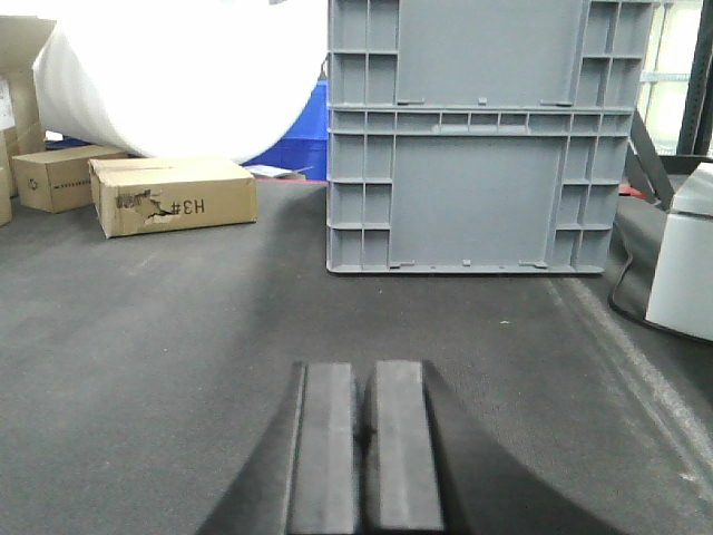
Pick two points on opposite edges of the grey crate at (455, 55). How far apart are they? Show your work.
Actual size ≈ 38.3 cm
Endpoints: (331, 55), (644, 55)
Apparent size = 644 - 331 = 313 px
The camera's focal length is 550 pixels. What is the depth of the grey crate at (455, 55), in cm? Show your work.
Depth = focal length × actual size / apparent size = 550 × 38.3 / 313 = 67.3 cm
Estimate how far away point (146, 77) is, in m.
1.093
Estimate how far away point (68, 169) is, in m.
1.040
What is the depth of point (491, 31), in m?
0.680
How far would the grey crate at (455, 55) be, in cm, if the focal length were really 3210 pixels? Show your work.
Depth = focal length × actual size / apparent size = 3210 × 38.3 / 313 = 392.8 cm
